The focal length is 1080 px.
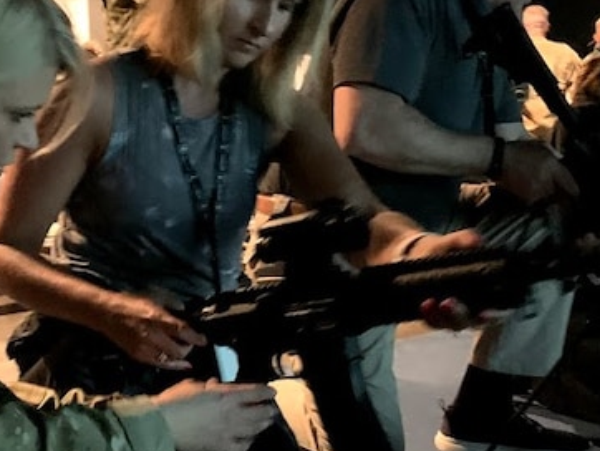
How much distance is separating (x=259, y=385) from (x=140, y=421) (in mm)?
130

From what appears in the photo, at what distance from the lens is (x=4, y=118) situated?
37.2 inches

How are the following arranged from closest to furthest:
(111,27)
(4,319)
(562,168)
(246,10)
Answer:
1. (246,10)
2. (562,168)
3. (111,27)
4. (4,319)

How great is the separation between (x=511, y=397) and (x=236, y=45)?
52.2 inches

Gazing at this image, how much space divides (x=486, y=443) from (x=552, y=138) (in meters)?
0.72

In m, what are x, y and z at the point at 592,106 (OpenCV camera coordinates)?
(0.65, -0.26, 2.51)

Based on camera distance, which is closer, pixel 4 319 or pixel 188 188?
pixel 188 188

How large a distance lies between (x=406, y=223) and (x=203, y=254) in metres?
0.29

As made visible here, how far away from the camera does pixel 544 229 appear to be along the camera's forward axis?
1648 mm

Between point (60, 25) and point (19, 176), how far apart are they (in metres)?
0.49

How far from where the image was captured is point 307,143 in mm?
1640

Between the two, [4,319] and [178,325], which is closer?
[178,325]

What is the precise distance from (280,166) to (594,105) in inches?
43.5

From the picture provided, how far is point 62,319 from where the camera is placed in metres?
1.41

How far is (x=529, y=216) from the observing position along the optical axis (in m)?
1.72

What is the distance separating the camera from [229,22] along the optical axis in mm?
1442

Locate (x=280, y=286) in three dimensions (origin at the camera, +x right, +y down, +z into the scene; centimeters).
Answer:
(-2, 7, 121)

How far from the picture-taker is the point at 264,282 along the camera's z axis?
1220 mm

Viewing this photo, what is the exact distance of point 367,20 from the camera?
196 cm

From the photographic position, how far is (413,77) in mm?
1976

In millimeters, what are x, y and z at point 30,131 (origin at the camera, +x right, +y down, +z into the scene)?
(-249, -87, 983)

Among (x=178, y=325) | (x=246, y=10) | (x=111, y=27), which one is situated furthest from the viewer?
(x=111, y=27)

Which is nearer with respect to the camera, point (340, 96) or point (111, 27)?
point (340, 96)
